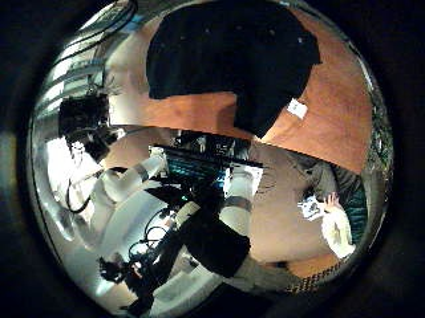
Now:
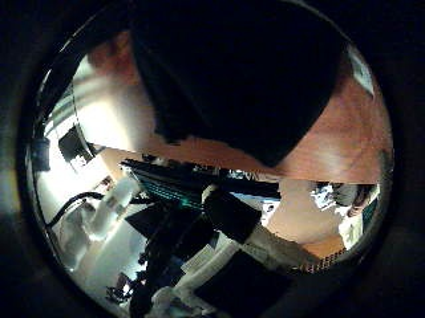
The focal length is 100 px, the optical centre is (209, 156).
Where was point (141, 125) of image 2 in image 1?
[209, 118]
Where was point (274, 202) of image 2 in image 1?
[260, 170]
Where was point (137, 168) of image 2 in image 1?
[168, 149]
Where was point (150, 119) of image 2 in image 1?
[216, 117]
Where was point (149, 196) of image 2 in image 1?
[168, 175]
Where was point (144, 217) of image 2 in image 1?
[160, 192]
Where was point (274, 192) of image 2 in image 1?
[260, 166]
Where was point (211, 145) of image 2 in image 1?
[237, 129]
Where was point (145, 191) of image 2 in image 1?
[166, 170]
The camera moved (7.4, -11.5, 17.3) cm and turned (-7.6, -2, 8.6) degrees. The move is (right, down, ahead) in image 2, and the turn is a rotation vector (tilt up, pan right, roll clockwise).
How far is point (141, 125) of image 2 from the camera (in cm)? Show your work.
Match in image 1: (209, 118)
Lens distortion: too large to triangulate
Depth ≈ 10.5 cm
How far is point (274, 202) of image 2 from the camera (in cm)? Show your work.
Match in image 1: (260, 170)
Lens distortion: too large to triangulate
Depth ≈ 16.7 cm
